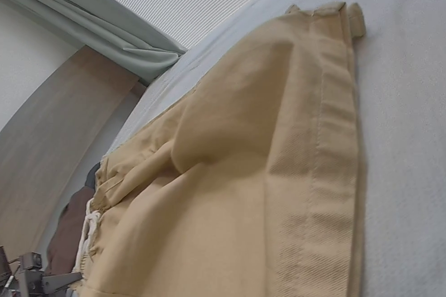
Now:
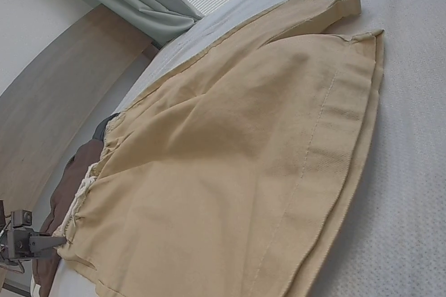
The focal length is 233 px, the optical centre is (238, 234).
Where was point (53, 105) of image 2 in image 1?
[45, 151]
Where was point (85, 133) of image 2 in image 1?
[79, 177]
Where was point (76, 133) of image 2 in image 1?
[70, 177]
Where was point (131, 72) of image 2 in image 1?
[121, 111]
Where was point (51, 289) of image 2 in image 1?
out of view
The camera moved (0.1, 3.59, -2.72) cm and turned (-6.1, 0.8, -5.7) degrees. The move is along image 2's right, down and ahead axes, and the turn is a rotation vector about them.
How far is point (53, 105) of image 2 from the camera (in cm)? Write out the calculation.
Same point in image 1: (45, 151)
Lens distortion: too large to triangulate
Estimated depth ≈ 77.2 cm
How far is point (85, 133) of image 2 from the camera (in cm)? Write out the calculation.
Same point in image 1: (79, 177)
Lens distortion: too large to triangulate
Estimated depth ≈ 89.4 cm
